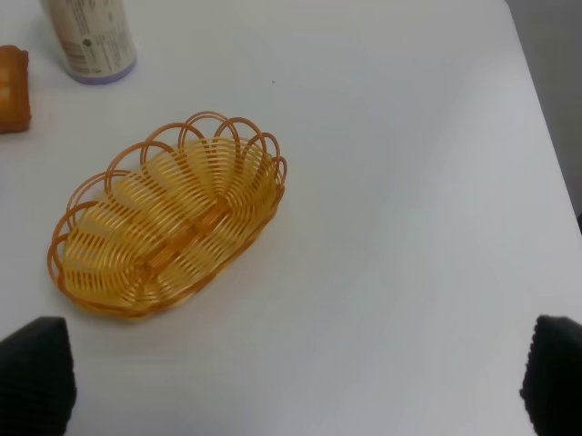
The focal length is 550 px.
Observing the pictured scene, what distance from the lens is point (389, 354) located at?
355 mm

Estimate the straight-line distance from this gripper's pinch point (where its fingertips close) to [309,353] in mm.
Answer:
239

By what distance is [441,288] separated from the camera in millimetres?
386

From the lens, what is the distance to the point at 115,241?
1.254 feet

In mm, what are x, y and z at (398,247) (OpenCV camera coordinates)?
(77, 21, 405)

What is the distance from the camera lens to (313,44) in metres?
0.547

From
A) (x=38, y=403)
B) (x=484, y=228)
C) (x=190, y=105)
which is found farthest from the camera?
(x=190, y=105)

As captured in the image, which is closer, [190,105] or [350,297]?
[350,297]

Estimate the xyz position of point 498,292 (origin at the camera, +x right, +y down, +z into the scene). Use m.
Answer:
(0.142, 0.052, 0.386)

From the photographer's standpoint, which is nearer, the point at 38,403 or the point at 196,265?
the point at 38,403

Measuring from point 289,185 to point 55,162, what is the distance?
187mm

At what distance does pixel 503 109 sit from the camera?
0.501m

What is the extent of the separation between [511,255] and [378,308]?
0.362 feet

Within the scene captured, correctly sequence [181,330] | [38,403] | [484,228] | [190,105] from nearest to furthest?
[38,403]
[181,330]
[484,228]
[190,105]

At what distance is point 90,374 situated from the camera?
1.113 ft

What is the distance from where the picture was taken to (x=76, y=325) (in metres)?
0.359

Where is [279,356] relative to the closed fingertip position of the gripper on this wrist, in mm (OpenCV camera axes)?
(-11, 58, 231)

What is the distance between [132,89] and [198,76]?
0.060 meters

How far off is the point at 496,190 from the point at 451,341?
0.143 m

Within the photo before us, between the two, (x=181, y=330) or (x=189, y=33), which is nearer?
(x=181, y=330)

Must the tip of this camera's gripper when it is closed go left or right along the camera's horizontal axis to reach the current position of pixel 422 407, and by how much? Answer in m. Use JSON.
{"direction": "right", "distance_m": 0.075}

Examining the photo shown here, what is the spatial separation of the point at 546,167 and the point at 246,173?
24.6 centimetres

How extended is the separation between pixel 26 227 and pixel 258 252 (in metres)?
0.168

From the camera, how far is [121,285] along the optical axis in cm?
36.9

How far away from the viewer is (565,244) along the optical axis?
0.413 meters

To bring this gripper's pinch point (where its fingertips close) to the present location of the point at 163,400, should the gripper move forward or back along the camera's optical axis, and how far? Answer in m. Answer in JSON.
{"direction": "forward", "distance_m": 0.212}

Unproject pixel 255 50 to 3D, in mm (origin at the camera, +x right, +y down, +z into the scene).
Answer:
(-36, -162, 537)
